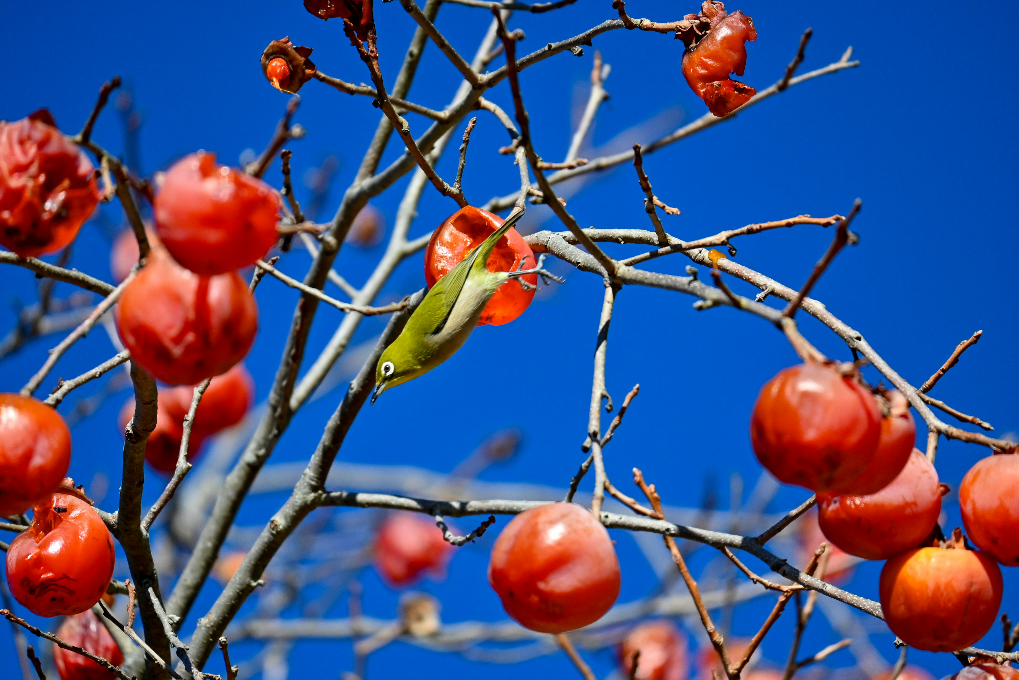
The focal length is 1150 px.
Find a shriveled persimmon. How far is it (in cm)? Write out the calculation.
Pixel: (185, 322)
Edges: (116, 313), (256, 330)
Apparent size = √((256 - 116)² + (330 - 313)²) = 141 px
Physical size ≈ 6.1 cm
Depth = focal length × physical size / apparent size = 1150 × 6.1 / 141 = 49.8 cm
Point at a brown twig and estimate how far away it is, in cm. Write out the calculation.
Pixel: (824, 260)
Edges: (788, 316), (862, 202)
Apparent size = √((862 - 788)² + (316 - 202)²) = 136 px
Physical size ≈ 5.6 cm
Depth = focal length × physical size / apparent size = 1150 × 5.6 / 136 = 47.4 cm
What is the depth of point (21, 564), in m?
0.60
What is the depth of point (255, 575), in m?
0.74
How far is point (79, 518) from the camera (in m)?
0.62
